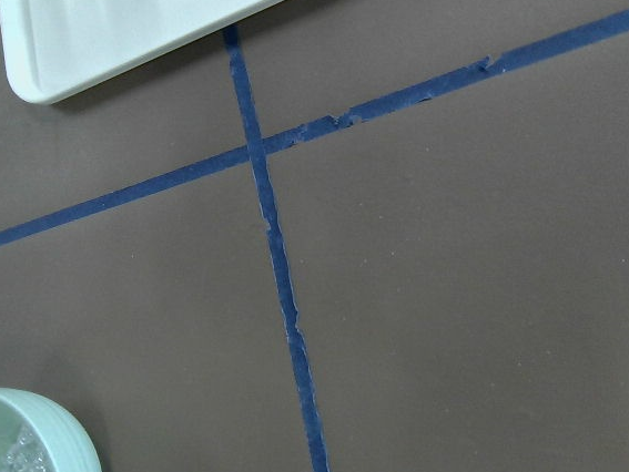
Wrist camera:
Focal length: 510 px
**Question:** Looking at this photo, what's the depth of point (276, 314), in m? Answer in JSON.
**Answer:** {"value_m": 0.289}

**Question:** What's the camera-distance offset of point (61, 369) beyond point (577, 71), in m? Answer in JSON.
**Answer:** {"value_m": 0.099}

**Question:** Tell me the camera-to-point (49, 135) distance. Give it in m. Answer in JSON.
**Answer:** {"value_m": 0.357}

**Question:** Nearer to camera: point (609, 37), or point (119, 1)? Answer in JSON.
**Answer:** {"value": "point (609, 37)"}

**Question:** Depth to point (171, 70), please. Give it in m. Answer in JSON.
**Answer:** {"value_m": 0.324}

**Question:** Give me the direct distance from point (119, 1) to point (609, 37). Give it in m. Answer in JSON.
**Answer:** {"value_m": 0.291}

